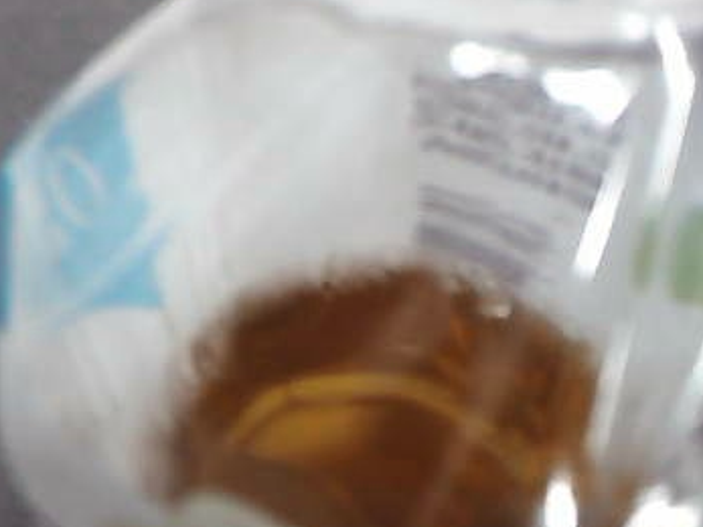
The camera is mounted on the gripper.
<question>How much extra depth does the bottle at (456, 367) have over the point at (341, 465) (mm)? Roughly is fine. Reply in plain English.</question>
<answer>The bottle at (456, 367) is farther by 52 millimeters.</answer>
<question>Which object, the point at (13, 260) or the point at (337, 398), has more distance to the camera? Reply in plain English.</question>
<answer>The point at (13, 260) lies farther out.</answer>
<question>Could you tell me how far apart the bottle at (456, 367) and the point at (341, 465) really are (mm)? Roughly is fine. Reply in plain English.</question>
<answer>My estimate is 66 millimeters.</answer>
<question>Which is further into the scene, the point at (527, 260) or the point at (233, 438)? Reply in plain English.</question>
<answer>I think the point at (527, 260).</answer>
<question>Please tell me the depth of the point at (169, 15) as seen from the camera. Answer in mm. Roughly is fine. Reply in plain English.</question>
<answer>The depth is 449 millimeters.</answer>
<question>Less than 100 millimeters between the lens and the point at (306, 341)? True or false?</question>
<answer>False.</answer>
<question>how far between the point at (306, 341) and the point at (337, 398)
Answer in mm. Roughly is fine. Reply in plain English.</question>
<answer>~32 millimeters</answer>
